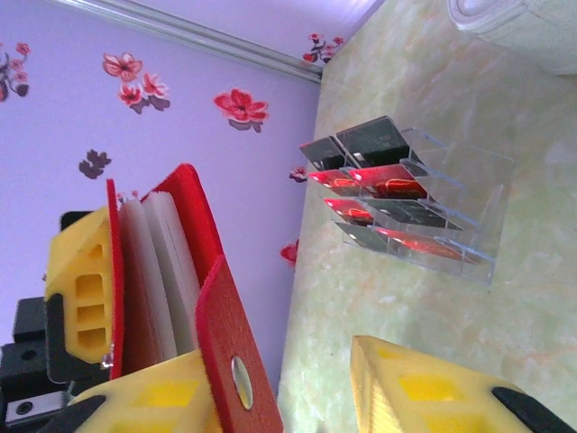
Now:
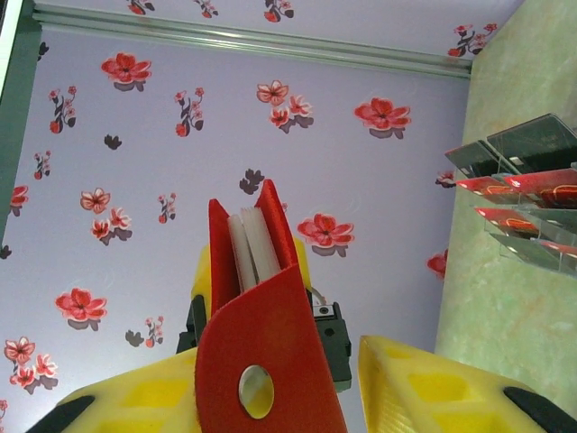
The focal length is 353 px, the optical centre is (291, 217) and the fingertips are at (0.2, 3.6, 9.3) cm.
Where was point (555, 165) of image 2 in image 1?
[388, 161]
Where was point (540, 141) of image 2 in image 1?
[378, 139]
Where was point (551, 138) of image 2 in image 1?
[386, 137]
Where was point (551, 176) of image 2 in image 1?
[384, 170]
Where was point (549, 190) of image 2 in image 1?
[383, 183]
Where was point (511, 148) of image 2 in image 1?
[355, 145]
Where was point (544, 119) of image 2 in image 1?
[382, 120]
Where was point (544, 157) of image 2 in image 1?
[380, 154]
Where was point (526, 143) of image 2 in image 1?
[367, 141]
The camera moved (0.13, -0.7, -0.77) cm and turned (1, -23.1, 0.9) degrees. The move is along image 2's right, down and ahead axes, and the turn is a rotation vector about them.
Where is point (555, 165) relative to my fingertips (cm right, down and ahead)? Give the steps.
In image 1: (388, 161)
Lens distortion: small, but the point shifts too little to triangulate reliably
Depth by eye ≈ 24.9 cm
Right of the camera ≈ 19.0 cm
Down from the camera ≈ -3.7 cm
From the fingertips = (right, down, depth) - fingertips = (19.0, -3.7, 24.9) - (0.2, 3.6, 9.3) = (18.8, -7.3, 15.6) cm
Would the fingertips close on that exact spot? no
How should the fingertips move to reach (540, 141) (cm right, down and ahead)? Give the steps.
In image 1: (378, 139)
Lens distortion: small, but the point shifts too little to triangulate reliably
Depth by eye ≈ 23.9 cm
Right of the camera ≈ 17.2 cm
Down from the camera ≈ -5.2 cm
From the fingertips = (right, down, depth) - fingertips = (17.2, -5.2, 23.9) - (0.2, 3.6, 9.3) = (17.0, -8.8, 14.6) cm
Would the fingertips close on that exact spot? no
